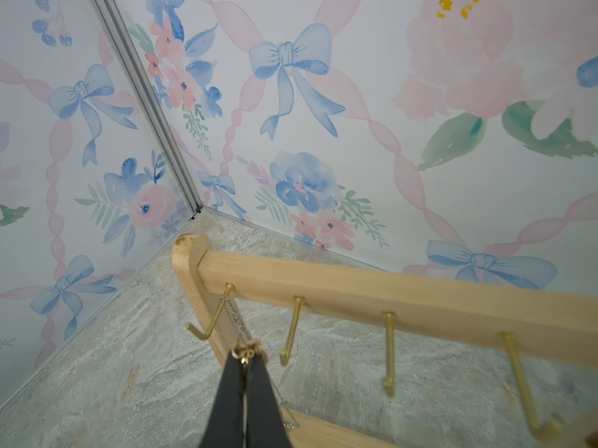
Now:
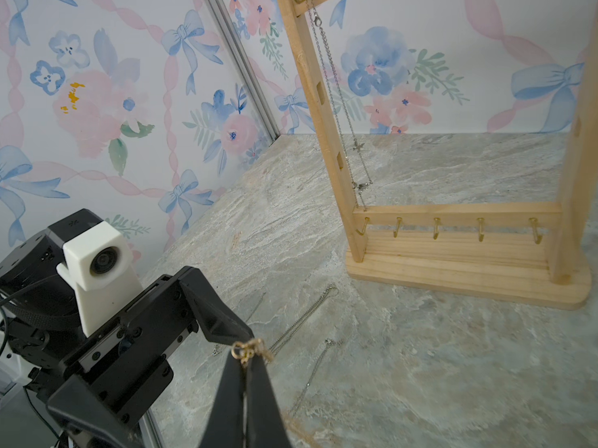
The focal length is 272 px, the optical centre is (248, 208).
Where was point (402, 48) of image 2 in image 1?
[331, 182]
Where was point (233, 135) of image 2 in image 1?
[145, 208]
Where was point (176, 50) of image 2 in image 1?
[71, 111]
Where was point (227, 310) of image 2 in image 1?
moved
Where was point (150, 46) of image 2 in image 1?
[28, 107]
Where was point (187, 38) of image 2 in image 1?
[88, 97]
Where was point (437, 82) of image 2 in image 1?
[362, 221]
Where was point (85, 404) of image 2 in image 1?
moved
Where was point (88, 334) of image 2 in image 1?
moved
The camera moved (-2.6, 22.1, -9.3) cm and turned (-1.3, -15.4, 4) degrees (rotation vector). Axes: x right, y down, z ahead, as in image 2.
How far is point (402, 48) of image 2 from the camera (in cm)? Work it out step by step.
In image 1: (331, 182)
Lens distortion: small, but non-square pixels can throw off triangulation
Depth ≈ 53.0 cm
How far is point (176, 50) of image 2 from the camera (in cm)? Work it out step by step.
In image 1: (71, 111)
Lens distortion: small, but non-square pixels can throw off triangulation
Depth ≈ 74.0 cm
